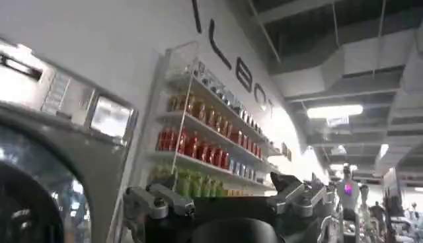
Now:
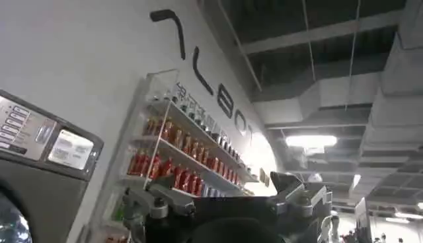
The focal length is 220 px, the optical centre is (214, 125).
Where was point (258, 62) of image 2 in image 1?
[275, 32]
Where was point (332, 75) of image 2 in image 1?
[358, 38]
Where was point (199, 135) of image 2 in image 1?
[222, 109]
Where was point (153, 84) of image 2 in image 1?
[172, 59]
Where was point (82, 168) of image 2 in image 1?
[122, 134]
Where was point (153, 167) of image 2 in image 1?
[181, 142]
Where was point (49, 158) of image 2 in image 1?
[92, 125]
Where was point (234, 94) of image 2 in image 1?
[252, 67]
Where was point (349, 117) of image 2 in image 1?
[377, 84]
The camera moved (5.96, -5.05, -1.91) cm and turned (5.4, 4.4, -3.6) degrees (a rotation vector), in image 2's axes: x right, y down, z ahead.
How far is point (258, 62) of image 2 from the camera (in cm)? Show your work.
Same point in image 1: (275, 32)
Lens distortion: small
With the camera's turn undone = (275, 32) rotated by (-5.4, -4.4, 3.6) degrees = (260, 60)
Shift in x = 260 - 258 = 2 px, too small to triangulate
Depth by eye ≈ 493.4 cm
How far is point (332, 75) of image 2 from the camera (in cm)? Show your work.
Same point in image 1: (358, 38)
Lens distortion: small
With the camera's turn undone = (358, 38) rotated by (-5.4, -4.4, 3.6) degrees = (335, 72)
Shift in x = 335 - 332 = 3 px, too small to triangulate
Depth by eye ≈ 424.1 cm
